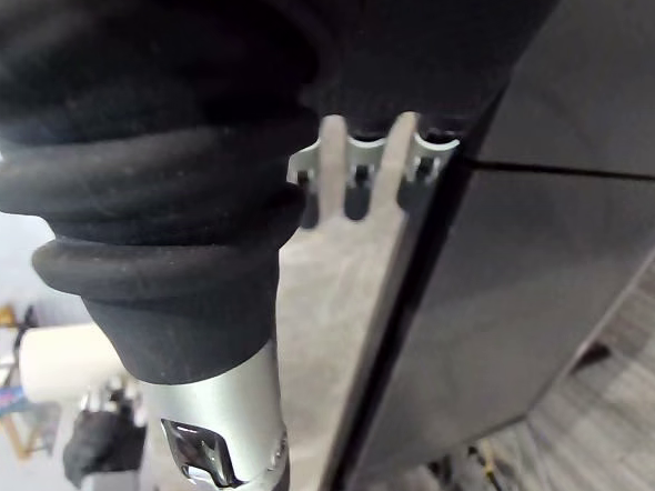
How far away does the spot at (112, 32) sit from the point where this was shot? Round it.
4 cm
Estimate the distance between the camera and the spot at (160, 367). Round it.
7 cm
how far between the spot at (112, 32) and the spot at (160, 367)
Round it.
6 cm
